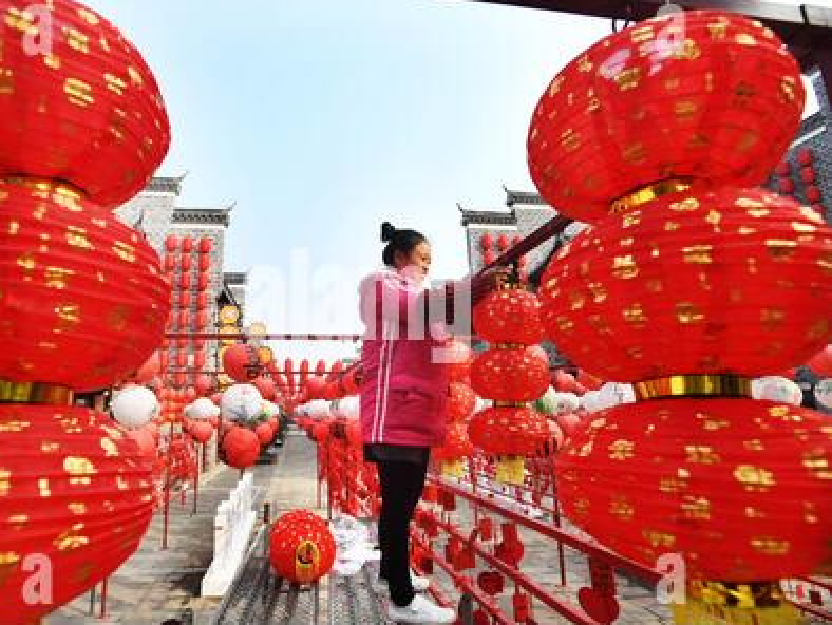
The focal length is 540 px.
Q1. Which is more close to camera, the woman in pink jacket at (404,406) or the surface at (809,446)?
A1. The surface at (809,446), I think.

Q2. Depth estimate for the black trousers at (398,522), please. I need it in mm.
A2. It's about 2209 mm away.

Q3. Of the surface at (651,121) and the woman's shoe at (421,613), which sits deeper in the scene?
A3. The woman's shoe at (421,613) is further.

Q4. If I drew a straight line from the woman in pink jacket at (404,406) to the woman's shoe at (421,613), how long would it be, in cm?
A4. About 83.3 cm apart.

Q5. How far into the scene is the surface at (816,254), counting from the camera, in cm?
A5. Close to 130.0 cm.

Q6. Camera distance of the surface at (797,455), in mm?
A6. It's 1251 mm away.

